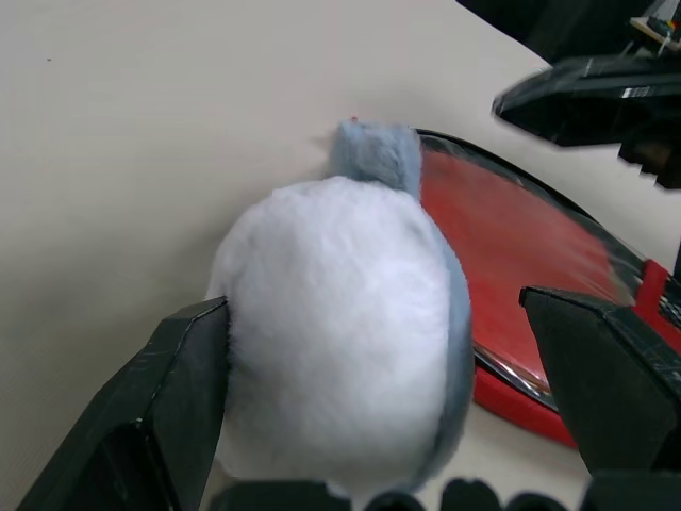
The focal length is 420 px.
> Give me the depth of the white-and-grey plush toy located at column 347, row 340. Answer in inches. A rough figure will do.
3 inches
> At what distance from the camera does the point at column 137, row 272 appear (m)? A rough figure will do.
0.14 metres
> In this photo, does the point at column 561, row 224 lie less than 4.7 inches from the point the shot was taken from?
no
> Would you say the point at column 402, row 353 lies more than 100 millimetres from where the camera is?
no
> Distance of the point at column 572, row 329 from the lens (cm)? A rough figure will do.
8 centimetres
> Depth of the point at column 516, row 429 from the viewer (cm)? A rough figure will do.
15 centimetres
